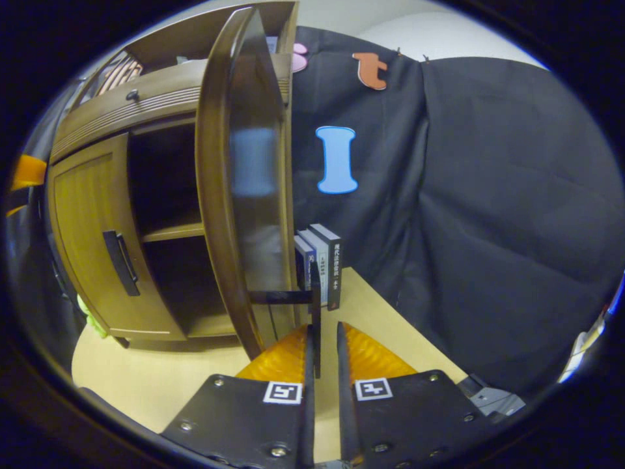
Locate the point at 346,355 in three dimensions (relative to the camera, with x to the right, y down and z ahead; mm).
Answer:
(18, 72, 93)

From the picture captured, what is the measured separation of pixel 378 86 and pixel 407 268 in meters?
1.078

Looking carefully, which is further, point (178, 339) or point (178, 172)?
point (178, 172)

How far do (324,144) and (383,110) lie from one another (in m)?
0.373

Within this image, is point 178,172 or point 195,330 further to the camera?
point 178,172

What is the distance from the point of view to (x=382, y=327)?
510 mm

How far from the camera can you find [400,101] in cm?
75.5

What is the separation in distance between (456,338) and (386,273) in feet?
1.841

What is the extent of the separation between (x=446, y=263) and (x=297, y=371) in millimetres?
947

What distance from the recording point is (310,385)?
68 millimetres

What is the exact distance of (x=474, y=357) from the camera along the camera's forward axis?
22.91 inches

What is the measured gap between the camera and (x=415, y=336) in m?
0.447

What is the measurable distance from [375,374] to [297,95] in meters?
0.944

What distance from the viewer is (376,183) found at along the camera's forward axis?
860mm

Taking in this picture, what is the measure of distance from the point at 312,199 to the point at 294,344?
29.87 inches

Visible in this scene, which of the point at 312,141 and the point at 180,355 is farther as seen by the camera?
the point at 312,141

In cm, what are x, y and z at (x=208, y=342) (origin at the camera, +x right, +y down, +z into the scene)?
(-28.3, 32.6, 44.0)

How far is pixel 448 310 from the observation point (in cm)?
77.2

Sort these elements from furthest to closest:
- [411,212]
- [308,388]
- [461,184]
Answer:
[411,212] → [461,184] → [308,388]

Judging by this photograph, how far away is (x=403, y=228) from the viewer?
99.3 cm

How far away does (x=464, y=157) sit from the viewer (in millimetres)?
653

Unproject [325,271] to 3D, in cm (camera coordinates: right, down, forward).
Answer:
(3.6, 11.7, 58.0)

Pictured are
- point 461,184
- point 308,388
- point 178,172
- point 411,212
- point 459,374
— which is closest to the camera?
point 308,388
